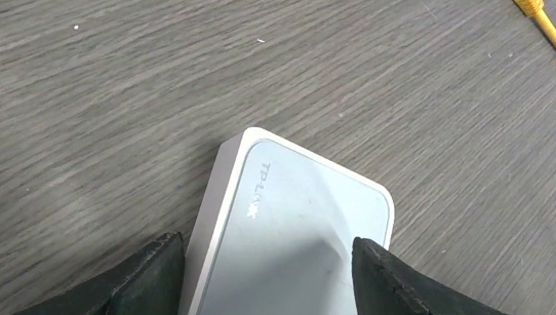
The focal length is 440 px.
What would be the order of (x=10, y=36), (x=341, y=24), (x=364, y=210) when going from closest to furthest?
(x=10, y=36), (x=364, y=210), (x=341, y=24)

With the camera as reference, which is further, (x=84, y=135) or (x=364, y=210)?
(x=364, y=210)

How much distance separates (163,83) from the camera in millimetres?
159

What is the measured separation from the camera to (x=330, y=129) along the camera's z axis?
19.3 centimetres

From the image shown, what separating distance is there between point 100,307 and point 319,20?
0.519ft

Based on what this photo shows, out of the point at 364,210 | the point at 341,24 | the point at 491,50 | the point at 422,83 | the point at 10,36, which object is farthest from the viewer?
the point at 491,50

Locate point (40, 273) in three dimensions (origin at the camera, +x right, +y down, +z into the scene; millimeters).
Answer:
(-71, 35, 128)

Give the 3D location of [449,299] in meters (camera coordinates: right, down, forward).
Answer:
(0.034, 0.028, 0.086)

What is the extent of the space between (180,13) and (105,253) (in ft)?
0.296

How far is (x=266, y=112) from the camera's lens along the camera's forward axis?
7.02 inches

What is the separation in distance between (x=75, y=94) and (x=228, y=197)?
0.196 ft

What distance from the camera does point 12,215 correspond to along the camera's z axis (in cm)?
12.8

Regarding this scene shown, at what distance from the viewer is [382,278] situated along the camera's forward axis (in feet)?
0.335

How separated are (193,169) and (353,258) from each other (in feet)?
0.209

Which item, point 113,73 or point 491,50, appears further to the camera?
point 491,50

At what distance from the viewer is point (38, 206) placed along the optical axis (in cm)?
13.2

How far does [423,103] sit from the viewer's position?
227 millimetres

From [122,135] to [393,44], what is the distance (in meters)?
0.140

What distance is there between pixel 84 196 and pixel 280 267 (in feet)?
0.218

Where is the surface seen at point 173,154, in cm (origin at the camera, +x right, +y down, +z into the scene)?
(-3.7, -0.1, 15.6)

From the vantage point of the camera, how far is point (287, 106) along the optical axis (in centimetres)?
18.4

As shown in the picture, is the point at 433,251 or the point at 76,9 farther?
the point at 433,251

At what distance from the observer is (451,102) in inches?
9.40
